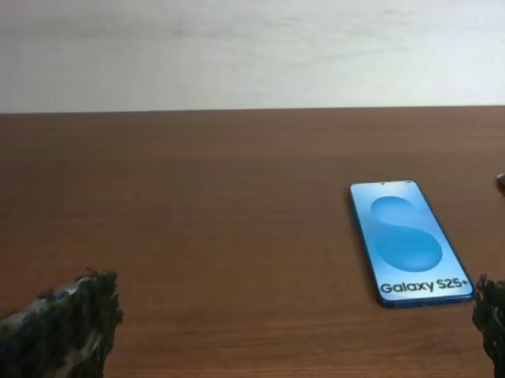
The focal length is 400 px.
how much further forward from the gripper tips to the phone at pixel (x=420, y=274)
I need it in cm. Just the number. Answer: 17.1
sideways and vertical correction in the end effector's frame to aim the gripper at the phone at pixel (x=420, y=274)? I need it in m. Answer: 0.091 right, then 0.149 down
